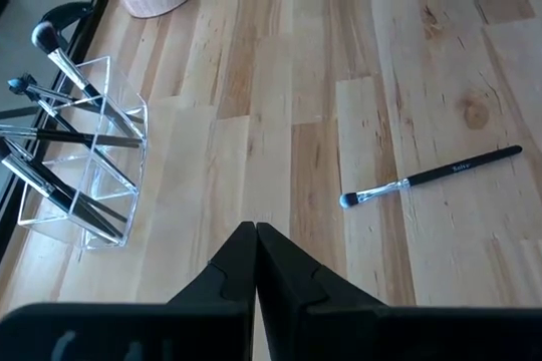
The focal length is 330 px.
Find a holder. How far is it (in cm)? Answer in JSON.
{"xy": [103, 164], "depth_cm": 32.4}
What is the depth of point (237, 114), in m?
0.349
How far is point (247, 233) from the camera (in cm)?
9.5
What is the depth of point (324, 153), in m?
0.294
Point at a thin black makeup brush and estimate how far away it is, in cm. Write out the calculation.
Position in the image: (351, 199)
Opposite edges: (341, 202), (518, 146)
Span in the image = √((518 - 341)² + (202 - 146)²) = 186 px
Actual span ≈ 13.7 cm
Distance from the camera = focal length × actual span / span in the image = 330 × 13.7 / 186 = 24.3 cm
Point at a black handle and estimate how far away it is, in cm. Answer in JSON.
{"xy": [494, 155], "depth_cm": 24.5}
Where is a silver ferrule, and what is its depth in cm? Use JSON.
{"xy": [57, 55], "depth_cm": 33.4}
